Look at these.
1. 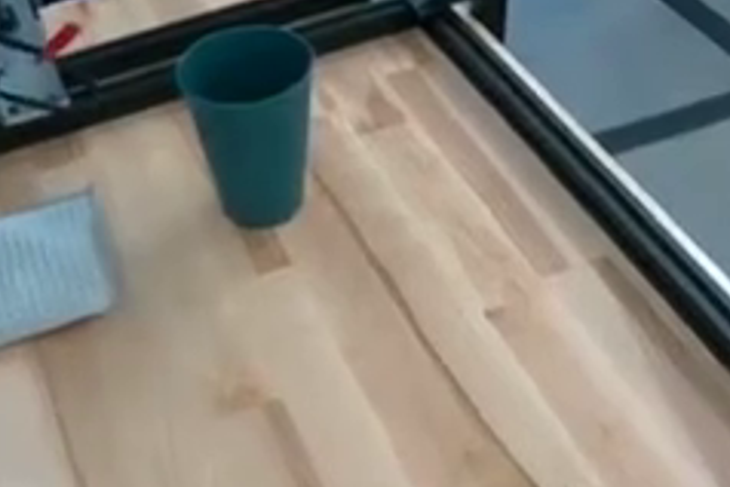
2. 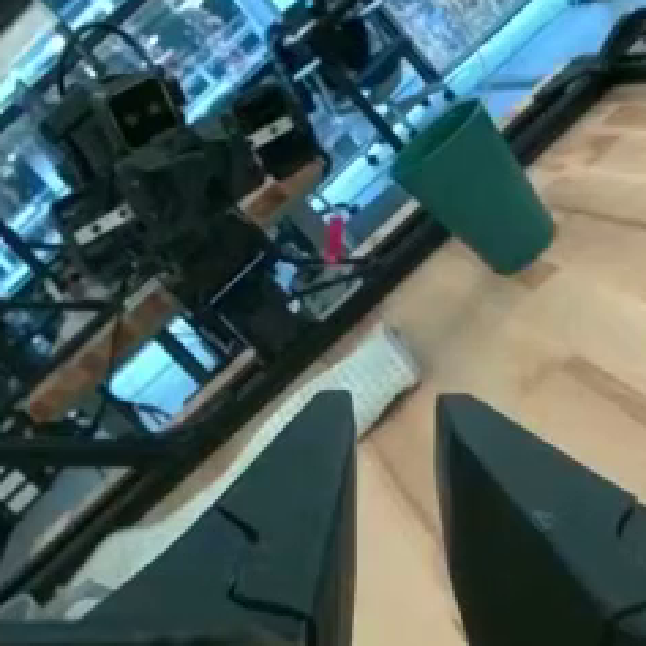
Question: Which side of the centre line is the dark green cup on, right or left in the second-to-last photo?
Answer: left

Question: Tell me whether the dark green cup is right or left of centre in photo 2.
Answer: right

